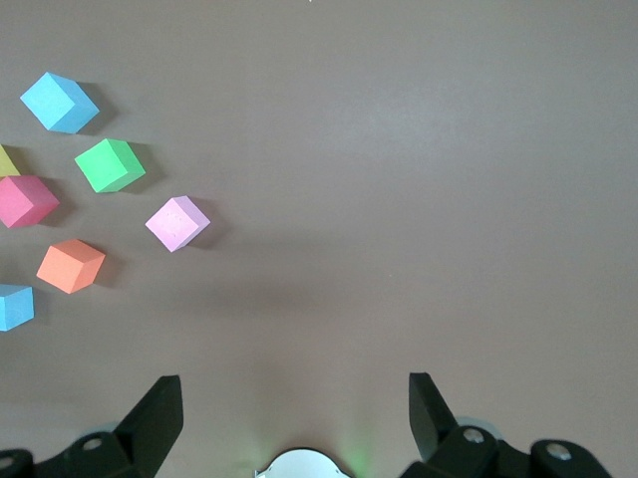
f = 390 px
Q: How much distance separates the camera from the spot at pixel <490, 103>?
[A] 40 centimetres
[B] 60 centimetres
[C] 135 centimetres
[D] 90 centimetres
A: B
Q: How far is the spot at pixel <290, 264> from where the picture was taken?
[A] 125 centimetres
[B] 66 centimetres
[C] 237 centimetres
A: B
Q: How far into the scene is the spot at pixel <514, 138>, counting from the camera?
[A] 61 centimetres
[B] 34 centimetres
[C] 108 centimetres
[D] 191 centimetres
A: A
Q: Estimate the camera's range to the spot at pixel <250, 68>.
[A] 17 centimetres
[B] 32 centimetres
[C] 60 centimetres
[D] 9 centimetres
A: C
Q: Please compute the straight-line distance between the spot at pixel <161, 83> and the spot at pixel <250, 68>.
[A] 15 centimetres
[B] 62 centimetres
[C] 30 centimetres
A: A
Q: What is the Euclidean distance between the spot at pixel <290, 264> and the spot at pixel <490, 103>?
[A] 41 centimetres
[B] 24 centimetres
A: A
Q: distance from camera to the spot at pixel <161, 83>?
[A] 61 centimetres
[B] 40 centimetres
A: A
